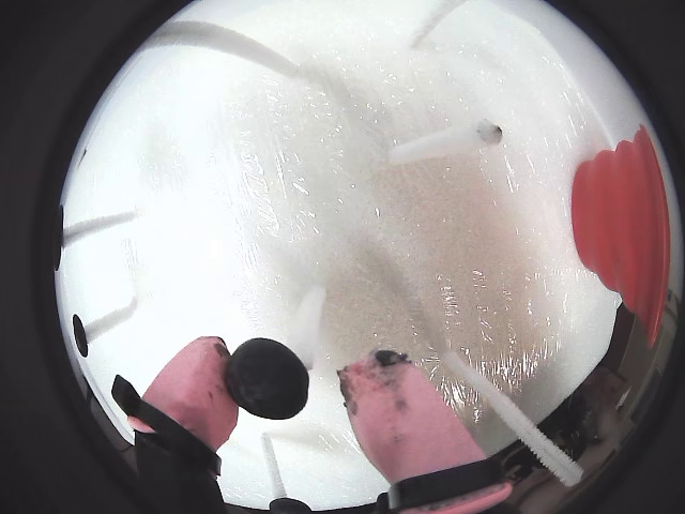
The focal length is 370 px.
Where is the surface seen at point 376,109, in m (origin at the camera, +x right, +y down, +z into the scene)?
(0.027, -0.074, 0.161)

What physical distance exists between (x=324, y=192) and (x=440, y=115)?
0.202 feet

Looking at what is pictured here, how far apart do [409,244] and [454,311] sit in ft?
0.116

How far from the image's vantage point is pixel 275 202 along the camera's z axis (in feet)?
0.526

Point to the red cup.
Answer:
[625,226]

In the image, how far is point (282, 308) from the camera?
0.162 m

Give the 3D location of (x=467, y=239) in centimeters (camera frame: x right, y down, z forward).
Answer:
(6.8, -1.8, 16.3)

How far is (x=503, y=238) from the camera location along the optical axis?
0.163m

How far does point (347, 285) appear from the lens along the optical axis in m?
0.162

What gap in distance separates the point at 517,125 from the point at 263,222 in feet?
0.383

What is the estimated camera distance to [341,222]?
162 millimetres

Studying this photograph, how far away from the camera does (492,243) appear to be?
0.163 m

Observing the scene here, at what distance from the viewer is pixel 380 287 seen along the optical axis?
0.531 ft

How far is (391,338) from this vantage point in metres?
0.163
